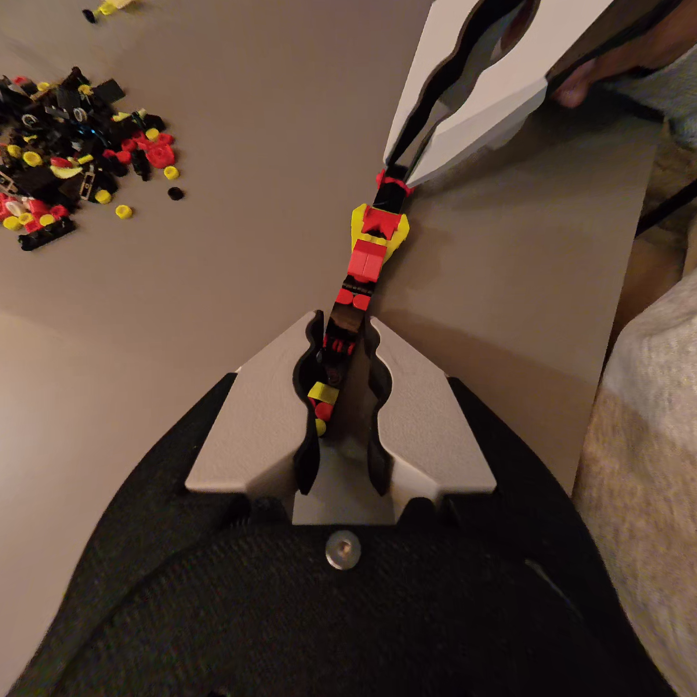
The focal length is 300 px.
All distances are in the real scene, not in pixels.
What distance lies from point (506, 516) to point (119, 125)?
0.897 ft

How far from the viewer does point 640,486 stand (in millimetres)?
129

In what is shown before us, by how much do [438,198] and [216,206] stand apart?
13.6 centimetres

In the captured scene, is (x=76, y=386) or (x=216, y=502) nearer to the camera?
(x=216, y=502)

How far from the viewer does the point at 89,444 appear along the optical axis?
5.66 inches

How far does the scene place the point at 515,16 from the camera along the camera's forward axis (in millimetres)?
141

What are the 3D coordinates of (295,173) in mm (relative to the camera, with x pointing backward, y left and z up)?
(-187, 33, 112)

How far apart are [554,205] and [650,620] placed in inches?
7.97

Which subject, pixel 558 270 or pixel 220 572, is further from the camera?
pixel 558 270

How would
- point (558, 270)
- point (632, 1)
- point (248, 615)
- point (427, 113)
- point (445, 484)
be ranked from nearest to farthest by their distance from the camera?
point (248, 615), point (445, 484), point (632, 1), point (427, 113), point (558, 270)

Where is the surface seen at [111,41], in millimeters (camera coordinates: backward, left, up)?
(-214, 172, 223)

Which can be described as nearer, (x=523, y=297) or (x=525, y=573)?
(x=525, y=573)

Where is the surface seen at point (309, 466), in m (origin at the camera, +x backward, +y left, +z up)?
(-0.076, 0.010, -0.030)

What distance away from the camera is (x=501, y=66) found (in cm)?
12.2

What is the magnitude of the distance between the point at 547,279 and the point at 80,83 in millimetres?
328

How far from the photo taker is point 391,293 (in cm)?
16.7

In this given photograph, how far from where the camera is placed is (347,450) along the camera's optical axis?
14.5 centimetres

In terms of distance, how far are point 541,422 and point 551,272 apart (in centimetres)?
8.7

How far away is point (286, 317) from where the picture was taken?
0.533ft

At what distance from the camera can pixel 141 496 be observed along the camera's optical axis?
0.203 feet

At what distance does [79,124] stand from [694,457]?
35.9 cm

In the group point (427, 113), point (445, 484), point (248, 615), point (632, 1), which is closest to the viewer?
point (248, 615)

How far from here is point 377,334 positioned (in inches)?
4.72
